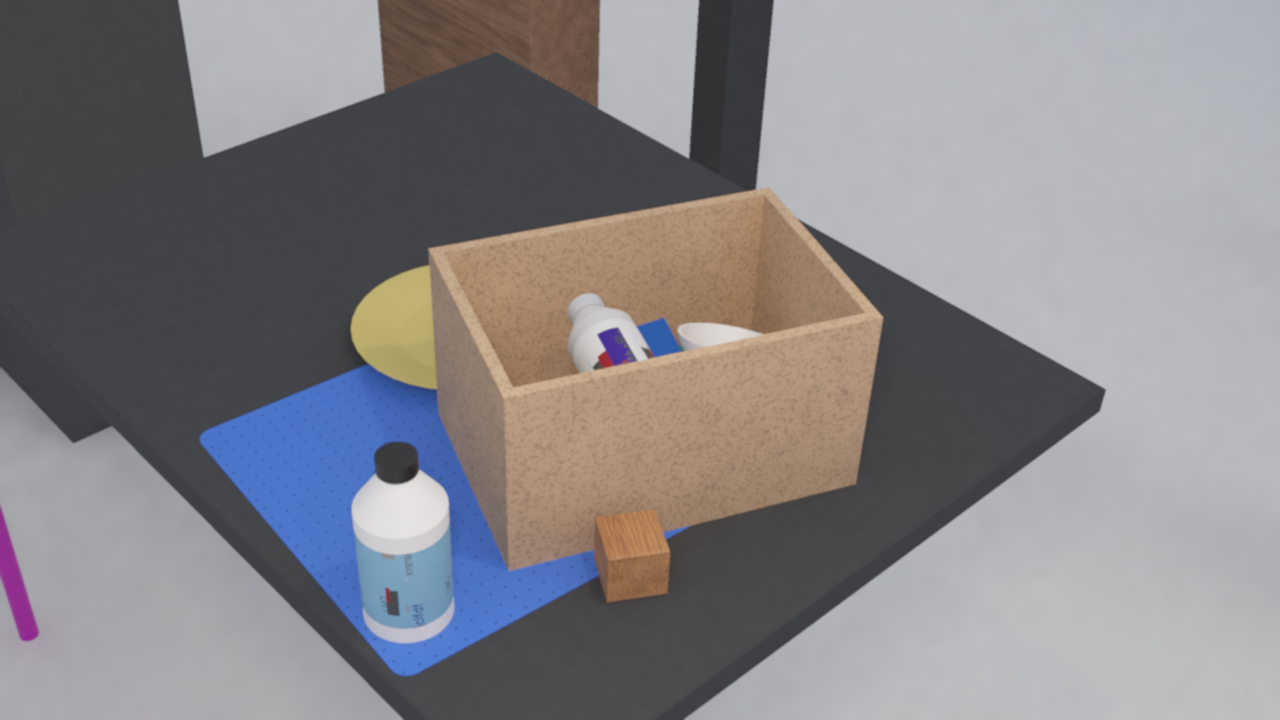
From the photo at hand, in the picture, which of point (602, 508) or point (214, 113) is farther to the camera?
point (214, 113)

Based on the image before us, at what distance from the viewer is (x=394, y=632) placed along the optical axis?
3.570 ft

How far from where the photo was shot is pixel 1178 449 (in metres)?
2.640

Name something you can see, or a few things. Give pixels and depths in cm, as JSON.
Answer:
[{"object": "bottle", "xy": [403, 548], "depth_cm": 103.7}]

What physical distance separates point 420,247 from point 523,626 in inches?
20.41

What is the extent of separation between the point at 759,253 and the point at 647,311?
0.362ft

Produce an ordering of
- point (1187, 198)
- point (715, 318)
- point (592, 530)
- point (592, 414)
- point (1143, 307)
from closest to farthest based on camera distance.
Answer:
point (592, 414) < point (592, 530) < point (715, 318) < point (1143, 307) < point (1187, 198)

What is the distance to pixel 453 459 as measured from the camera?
1255 millimetres

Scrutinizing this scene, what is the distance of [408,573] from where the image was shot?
1052 mm

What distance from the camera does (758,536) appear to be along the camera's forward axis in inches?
47.06

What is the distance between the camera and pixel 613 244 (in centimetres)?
125.2

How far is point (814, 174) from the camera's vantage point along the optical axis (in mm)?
3349

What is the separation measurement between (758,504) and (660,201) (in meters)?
0.475

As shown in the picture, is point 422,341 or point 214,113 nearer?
point 422,341

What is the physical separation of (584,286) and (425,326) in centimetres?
20.1

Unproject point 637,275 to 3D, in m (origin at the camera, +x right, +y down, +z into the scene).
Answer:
(-0.002, -0.072, 1.280)

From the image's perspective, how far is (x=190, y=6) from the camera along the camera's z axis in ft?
12.864

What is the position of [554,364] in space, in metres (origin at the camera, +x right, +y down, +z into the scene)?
(-0.074, 0.004, 1.304)
